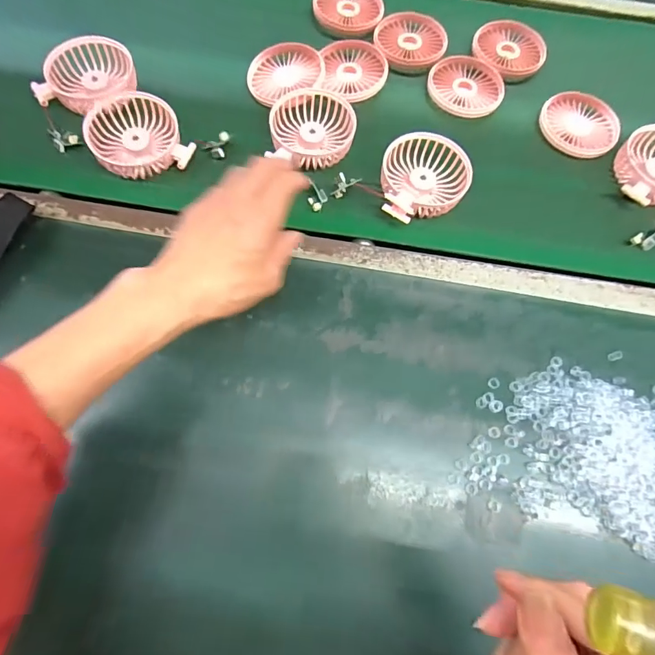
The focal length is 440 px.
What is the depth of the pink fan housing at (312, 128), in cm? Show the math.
Opposite edges: (268, 124), (357, 124)
Actual size ≈ 9.4 cm
Size in pixels = 357 - 268 = 89 px
Depth = focal length × actual size / size in pixels = 440 × 9.4 / 89 = 46.5 cm
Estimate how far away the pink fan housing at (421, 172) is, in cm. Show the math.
Opposite edges: (380, 177), (472, 177)
Actual size ≈ 9.5 cm
Size in pixels = 472 - 380 = 92 px
Depth = focal length × actual size / size in pixels = 440 × 9.5 / 92 = 45.4 cm
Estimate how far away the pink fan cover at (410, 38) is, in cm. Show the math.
Opposite edges: (372, 41), (448, 41)
Actual size ≈ 9.2 cm
Size in pixels = 448 - 372 = 76 px
Depth = focal length × actual size / size in pixels = 440 × 9.2 / 76 = 53.3 cm
